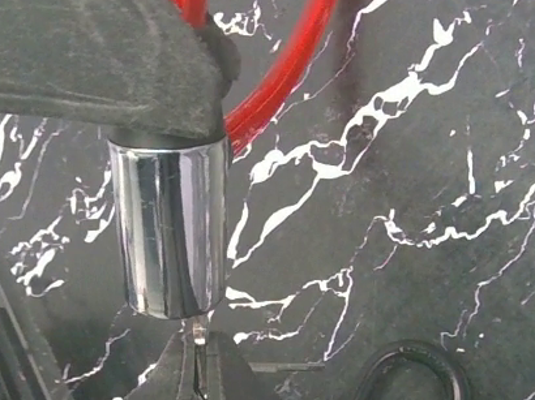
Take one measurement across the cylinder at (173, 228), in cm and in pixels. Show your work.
Real size ≈ 2.3 cm
Edge pixels: (118, 231), (224, 227)
Size in pixels = sqrt((224 - 118)^2 + (231 - 227)^2) = 106 px
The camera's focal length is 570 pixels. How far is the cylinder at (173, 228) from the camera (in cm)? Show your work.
Depth = focal length * real size / size in pixels = 570 * 2.3 / 106 = 12.4 cm
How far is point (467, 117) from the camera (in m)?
0.22
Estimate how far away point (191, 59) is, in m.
0.10
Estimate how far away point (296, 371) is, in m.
0.25
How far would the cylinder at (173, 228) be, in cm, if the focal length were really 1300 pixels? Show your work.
Depth = focal length * real size / size in pixels = 1300 * 2.3 / 106 = 28.2 cm
